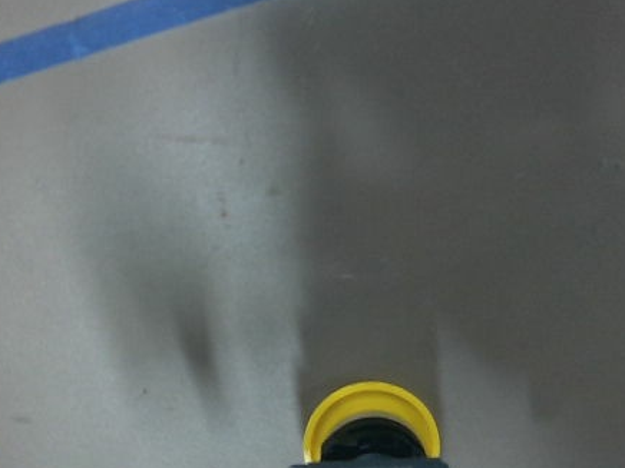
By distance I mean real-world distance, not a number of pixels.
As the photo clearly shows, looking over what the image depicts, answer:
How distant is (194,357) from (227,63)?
0.083m

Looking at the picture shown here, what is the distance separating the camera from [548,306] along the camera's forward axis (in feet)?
0.614

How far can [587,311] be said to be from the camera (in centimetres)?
18.7

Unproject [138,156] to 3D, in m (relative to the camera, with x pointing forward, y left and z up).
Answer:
(0.185, 0.048, 0.021)

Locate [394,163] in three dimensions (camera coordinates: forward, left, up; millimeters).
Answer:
(183, -23, 19)

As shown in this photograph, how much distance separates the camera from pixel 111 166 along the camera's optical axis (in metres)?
0.185

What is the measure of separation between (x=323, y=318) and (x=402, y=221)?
36mm

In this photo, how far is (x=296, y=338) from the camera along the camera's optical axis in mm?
191

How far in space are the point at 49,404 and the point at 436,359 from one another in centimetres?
11.4

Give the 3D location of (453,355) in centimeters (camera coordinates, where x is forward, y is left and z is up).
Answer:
(19.0, -4.1, -3.5)

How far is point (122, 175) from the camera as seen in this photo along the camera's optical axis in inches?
7.31

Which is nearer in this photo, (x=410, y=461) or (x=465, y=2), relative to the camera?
(x=410, y=461)

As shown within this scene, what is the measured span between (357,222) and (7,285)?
0.332 feet

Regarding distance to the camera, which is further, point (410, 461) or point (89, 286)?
point (89, 286)

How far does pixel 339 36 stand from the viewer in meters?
0.179

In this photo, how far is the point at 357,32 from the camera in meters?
0.179

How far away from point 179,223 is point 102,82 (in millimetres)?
43

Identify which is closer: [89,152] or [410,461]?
[410,461]

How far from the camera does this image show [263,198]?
0.185 meters

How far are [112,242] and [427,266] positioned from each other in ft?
0.292

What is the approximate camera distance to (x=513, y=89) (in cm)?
17.9
